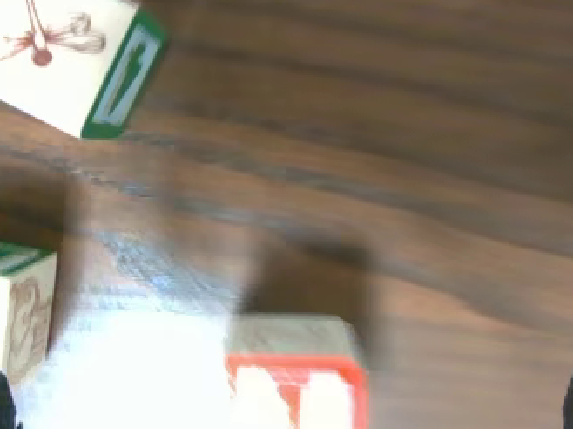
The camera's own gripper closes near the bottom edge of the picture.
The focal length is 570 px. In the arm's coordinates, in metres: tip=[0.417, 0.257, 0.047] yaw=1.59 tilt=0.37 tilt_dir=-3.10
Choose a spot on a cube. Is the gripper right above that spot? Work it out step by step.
Cube: pixel (295, 358)
Where the gripper would land: (281, 362)
Error right in the picture ≈ 0.003 m
Error up in the picture ≈ 0.001 m
Picture right, in the arm's axes = (cos(yaw), sin(yaw)) = (cos(1.59), sin(1.59)) = (-0.019, 1.000)
Picture up, in the arm's axes = (-sin(yaw), cos(yaw)) = (-1.000, -0.019)
Move = error right · picture right + error up · picture up = 0.003 · (-0.019, 1.000) + 0.001 · (-1.000, -0.019) = (-0.001, 0.003) m
Target = tip + move = (0.417, 0.257) + (-0.001, 0.003) = (0.416, 0.260) m
Length of the move = √((-0.001)² + 0.003²) = 0.003 m
Lined up (within 0.02 m)? 0.003 < 0.02, so yes
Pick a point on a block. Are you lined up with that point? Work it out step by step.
Block: pixel (60, 44)
Where the gripper would land: (281, 362)
Error right in the picture ≈ -0.046 m
Error up in the picture ≈ 0.066 m
Picture right, in the arm's axes = (cos(yaw), sin(yaw)) = (cos(1.59), sin(1.59)) = (-0.019, 1.000)
Picture up, in the arm's axes = (-sin(yaw), cos(yaw)) = (-1.000, -0.019)
Move = error right · picture right + error up · picture up = -0.046 · (-0.019, 1.000) + 0.066 · (-1.000, -0.019) = (-0.065, -0.047) m
Target = tip + move = (0.417, 0.257) + (-0.065, -0.047) = (0.352, 0.210) m
Length of the move = √((-0.065)² + (-0.047)²) = 0.080 m
Lined up (within 0.02 m)? 0.080 ≥ 0.02, so no
